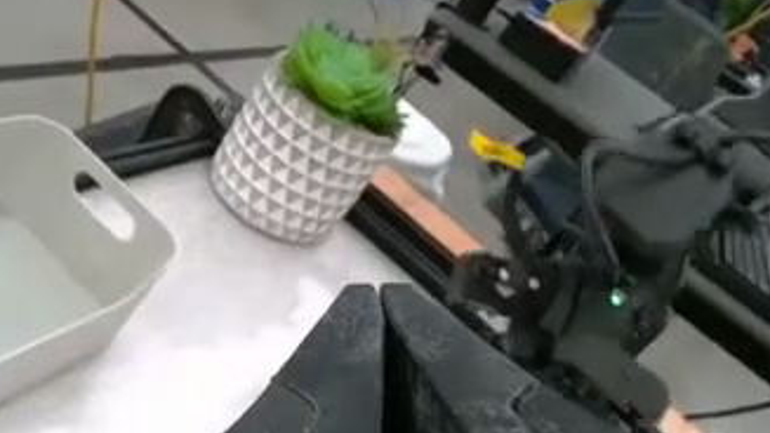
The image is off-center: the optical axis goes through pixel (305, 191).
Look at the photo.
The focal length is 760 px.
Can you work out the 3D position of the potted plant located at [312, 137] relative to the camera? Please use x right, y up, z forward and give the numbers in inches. (0.2, 1.7, 24.4)
